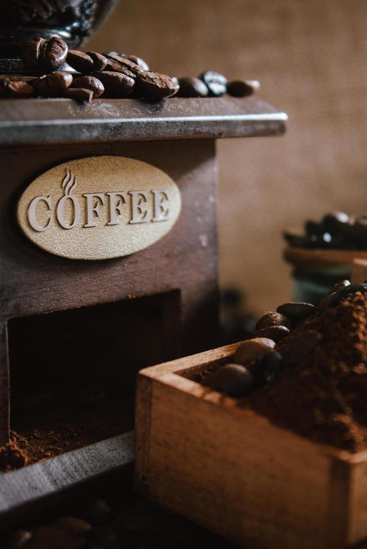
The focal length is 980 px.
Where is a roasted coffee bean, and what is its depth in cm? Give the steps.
Location: (44, 54)
Opposite edges: (21, 56), (67, 51)
Size in pixels = √((67 − 21)² + (56 − 51)²) = 46 px
Real size ≈ 1.2 cm
Distance = focal length × real size / size in pixels = 980 × 1.2 / 46 = 25.6 cm
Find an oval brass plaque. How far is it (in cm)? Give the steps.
Location: (99, 208)
Opposite edges: (17, 215), (180, 200)
Size in pixels = √((180 − 17)² + (215 − 200)²) = 164 px
Real size ≈ 4.5 cm
Distance = focal length × real size / size in pixels = 980 × 4.5 / 164 = 26.9 cm
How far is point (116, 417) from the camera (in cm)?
28.5
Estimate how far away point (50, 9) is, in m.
0.265
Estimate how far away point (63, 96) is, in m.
0.249
